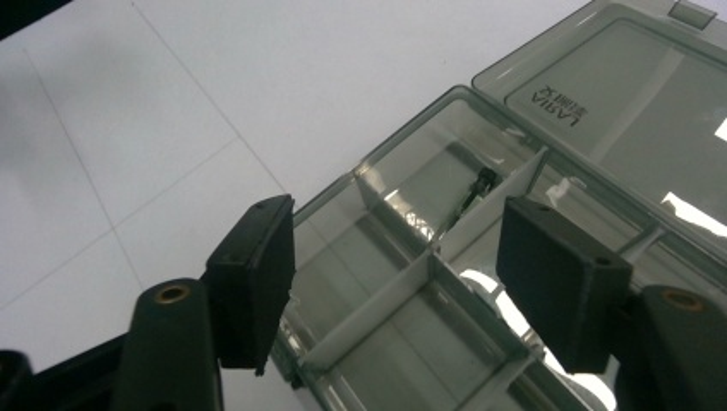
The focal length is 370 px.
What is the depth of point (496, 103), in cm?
16.6
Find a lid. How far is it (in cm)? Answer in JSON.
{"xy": [636, 95], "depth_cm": 19.6}
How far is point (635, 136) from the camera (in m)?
0.186
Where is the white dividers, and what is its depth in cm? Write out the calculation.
Position in the image: (369, 312)
Edge pixels: (307, 370), (427, 265)
Size in the image = sqrt((427 - 307)^2 + (370 - 265)^2) = 159 px
Actual size ≈ 6.1 cm
Distance from the camera = focal length * actual size / size in the image = 370 * 6.1 / 159 = 14.2 cm
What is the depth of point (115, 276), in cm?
20.6
